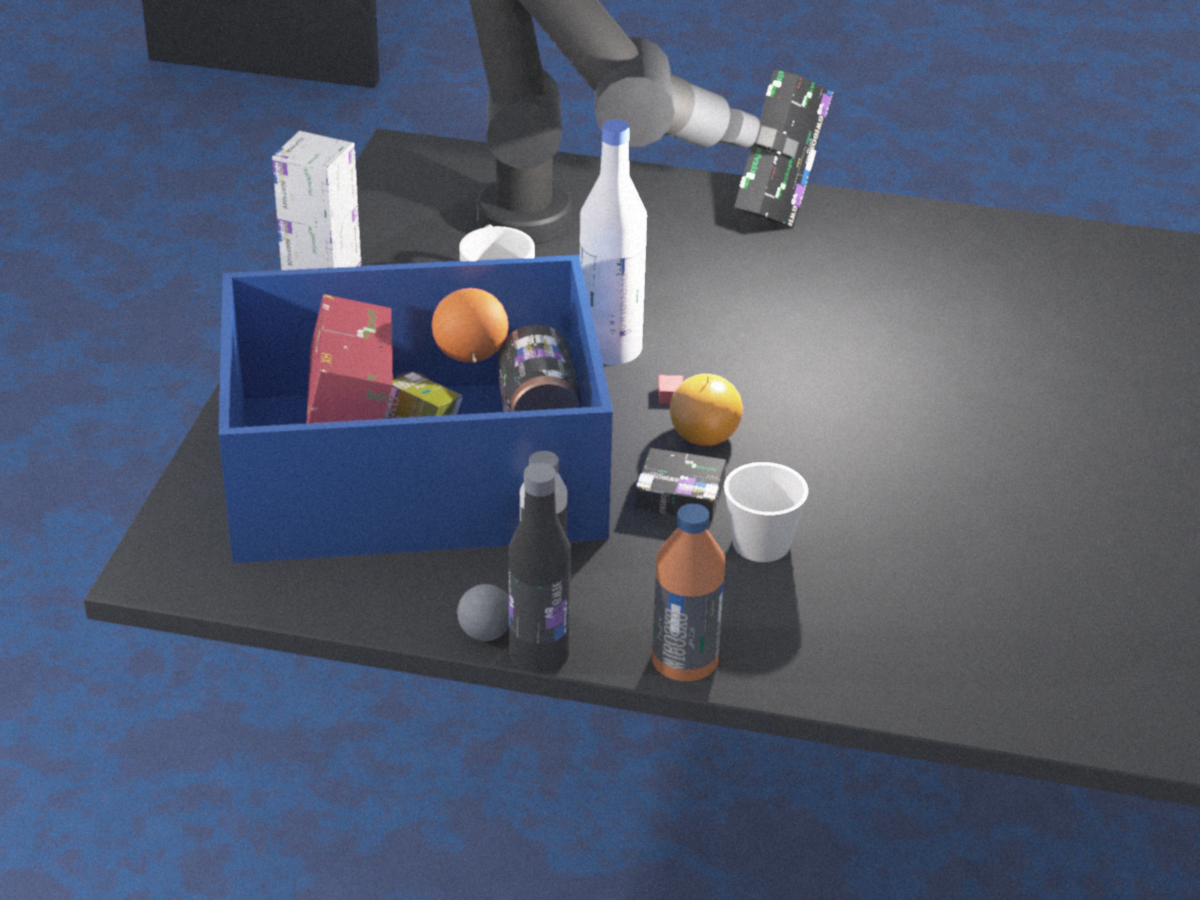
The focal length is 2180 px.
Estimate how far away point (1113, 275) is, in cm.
277.3
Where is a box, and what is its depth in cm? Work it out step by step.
Location: (679, 482)
Endpoints: (640, 478), (721, 490)
Apparent size = sqrt((721 - 640)**2 + (490 - 478)**2) = 82 px
Actual size ~ 9.0 cm
Distance = focal length * actual size / apparent size = 2180 * 9.0 / 82 = 239.3 cm
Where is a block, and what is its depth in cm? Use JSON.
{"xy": [668, 387], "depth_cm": 253.0}
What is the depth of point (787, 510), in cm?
226.3
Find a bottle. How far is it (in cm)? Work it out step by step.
Location: (614, 251)
Endpoints: (580, 242), (644, 242)
Apparent size = 644 - 580 = 64 px
Actual size ~ 7.4 cm
Distance = focal length * actual size / apparent size = 2180 * 7.4 / 64 = 252.1 cm
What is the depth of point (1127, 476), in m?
2.444
